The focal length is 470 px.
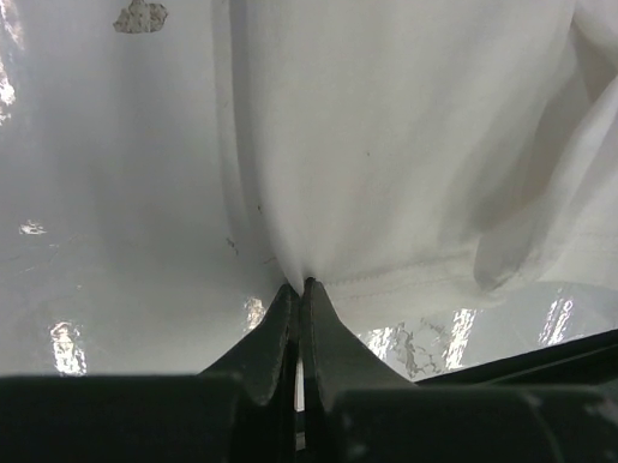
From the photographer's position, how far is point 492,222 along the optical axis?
16.5 cm

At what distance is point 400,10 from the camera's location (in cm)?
11.7

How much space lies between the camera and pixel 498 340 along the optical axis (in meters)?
0.208

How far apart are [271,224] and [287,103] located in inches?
1.36

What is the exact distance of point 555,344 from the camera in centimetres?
22.9

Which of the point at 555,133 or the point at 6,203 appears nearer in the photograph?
the point at 6,203

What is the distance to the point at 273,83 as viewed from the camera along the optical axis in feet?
0.377

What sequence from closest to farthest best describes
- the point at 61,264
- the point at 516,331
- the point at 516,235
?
the point at 61,264
the point at 516,235
the point at 516,331

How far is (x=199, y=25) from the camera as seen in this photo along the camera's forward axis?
0.103 metres

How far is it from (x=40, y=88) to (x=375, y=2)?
7.9 cm

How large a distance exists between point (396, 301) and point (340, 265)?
0.101 feet

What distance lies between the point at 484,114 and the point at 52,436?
140 millimetres

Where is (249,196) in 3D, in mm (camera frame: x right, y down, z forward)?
(-16, -10, 128)

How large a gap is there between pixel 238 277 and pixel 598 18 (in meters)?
0.131

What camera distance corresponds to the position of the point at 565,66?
144 millimetres

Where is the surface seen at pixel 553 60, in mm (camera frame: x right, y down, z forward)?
(74, -52, 141)

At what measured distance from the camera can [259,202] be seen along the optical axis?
0.427 ft

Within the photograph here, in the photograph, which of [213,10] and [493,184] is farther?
[493,184]

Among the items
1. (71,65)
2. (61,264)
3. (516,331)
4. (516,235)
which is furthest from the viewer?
(516,331)

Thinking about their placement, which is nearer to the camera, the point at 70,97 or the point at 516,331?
the point at 70,97

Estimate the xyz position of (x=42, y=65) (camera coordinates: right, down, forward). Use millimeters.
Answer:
(-55, -34, 96)

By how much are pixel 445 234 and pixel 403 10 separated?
0.245ft

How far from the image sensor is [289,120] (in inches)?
4.77
